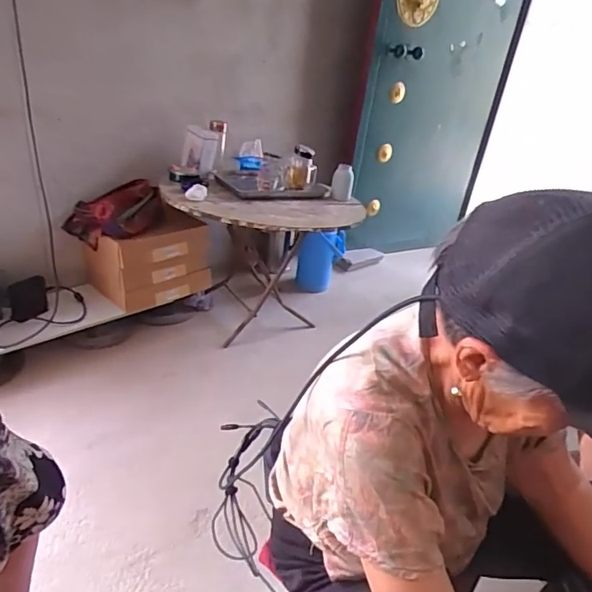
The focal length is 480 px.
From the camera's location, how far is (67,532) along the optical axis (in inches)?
40.19

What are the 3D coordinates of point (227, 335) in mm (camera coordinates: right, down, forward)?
(-251, 143, 1757)

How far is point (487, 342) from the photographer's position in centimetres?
37.5

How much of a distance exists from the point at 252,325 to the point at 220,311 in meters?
0.184

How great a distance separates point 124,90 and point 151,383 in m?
0.983

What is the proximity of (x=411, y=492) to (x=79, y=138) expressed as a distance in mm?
1679

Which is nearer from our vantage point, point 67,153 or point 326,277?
point 67,153

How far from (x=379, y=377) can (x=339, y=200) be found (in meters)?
1.420

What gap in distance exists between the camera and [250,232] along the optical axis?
1767mm

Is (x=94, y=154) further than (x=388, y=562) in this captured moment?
Yes

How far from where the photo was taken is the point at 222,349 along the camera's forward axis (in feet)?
5.550

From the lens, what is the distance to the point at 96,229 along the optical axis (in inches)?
62.04

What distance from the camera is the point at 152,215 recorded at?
1.679m

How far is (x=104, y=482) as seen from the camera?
1143mm

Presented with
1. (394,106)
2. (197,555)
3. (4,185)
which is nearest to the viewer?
(197,555)

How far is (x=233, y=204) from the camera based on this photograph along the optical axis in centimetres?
155.2

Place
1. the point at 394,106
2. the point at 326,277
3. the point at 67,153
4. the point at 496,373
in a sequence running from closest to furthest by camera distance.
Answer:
1. the point at 496,373
2. the point at 67,153
3. the point at 326,277
4. the point at 394,106

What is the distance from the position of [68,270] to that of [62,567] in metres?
0.996

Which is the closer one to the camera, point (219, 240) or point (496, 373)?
point (496, 373)

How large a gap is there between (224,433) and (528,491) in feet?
2.805

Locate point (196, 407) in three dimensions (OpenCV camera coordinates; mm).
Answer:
(-304, 337, 1459)

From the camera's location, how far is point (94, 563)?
38.66 inches

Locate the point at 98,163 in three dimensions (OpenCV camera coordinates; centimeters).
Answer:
(-71.4, -48.0, 173.8)
